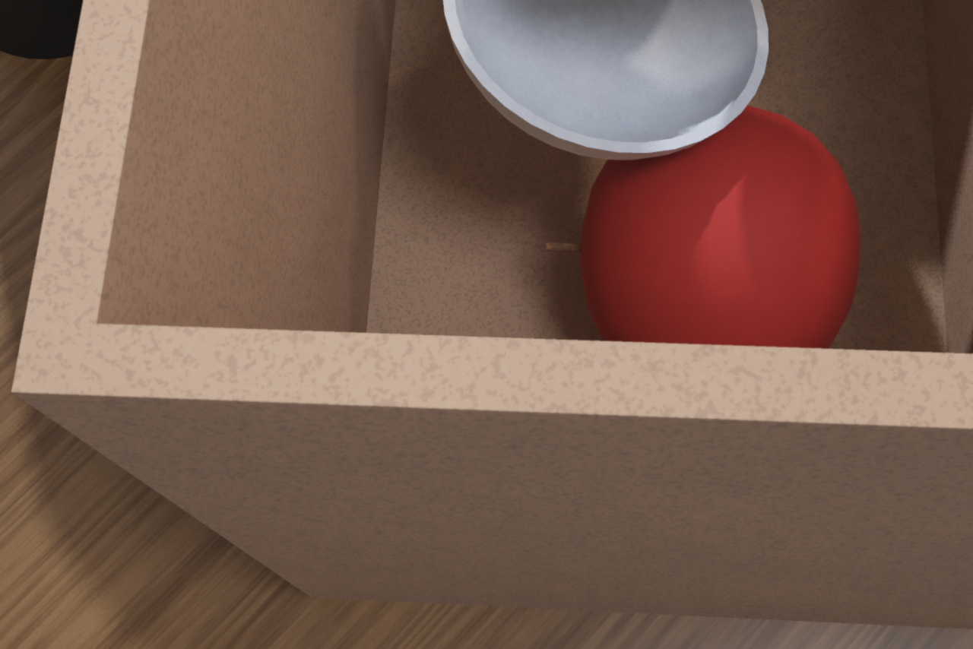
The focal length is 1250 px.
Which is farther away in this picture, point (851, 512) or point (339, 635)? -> point (339, 635)
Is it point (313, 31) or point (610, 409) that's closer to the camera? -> point (610, 409)
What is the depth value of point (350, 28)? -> 35.1cm
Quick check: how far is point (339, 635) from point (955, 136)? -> 24.0cm
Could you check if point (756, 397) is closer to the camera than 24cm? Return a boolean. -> true
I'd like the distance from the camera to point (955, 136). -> 38.5cm
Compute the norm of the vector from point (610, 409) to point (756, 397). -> 1.9cm
